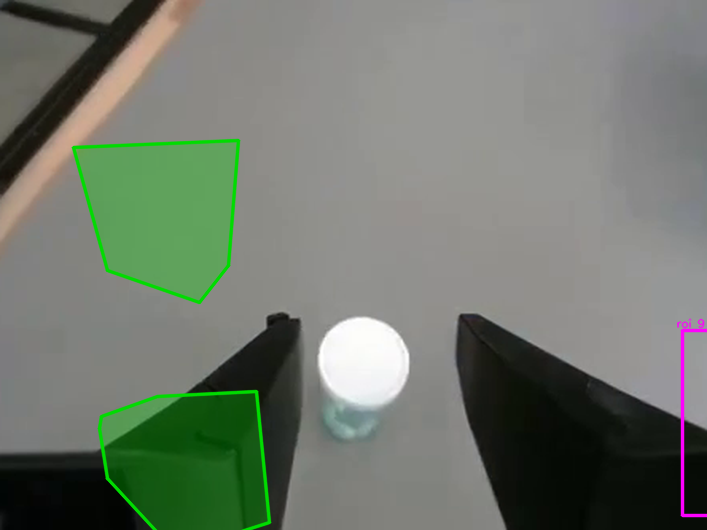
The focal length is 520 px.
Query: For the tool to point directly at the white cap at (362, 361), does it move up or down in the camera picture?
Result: Down in the wrist-cam view.
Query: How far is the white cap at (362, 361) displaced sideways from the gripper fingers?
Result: I'd say 5 millimetres left.
